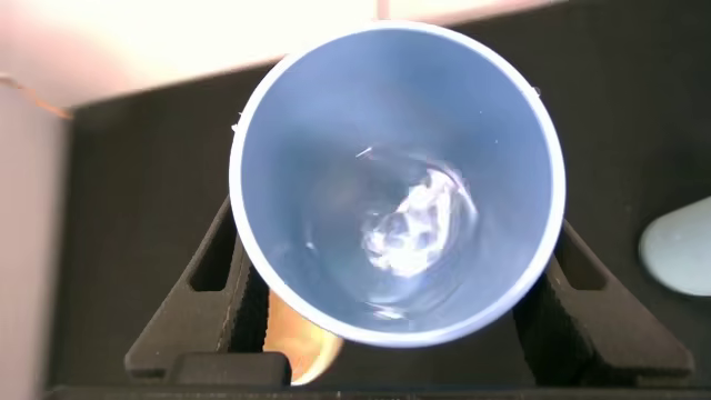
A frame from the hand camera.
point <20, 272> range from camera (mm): 349
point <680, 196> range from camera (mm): 312
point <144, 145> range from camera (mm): 406
